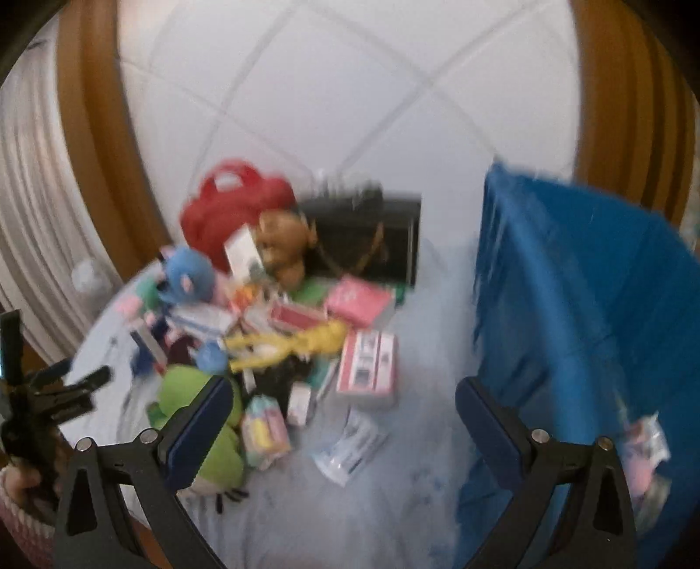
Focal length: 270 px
(1) Report the point-to-point distance between the blue plush located at (188, 276) and the brown plush located at (280, 245).
Solution: Roughly 175 mm.
(2) Distance, pixel (238, 357) to the black box located at (372, 237)?
Solution: Estimated: 313 mm.
(3) Any idea how far pixel (310, 354) is from pixel (299, 353)?
Solution: That's roughly 19 mm.
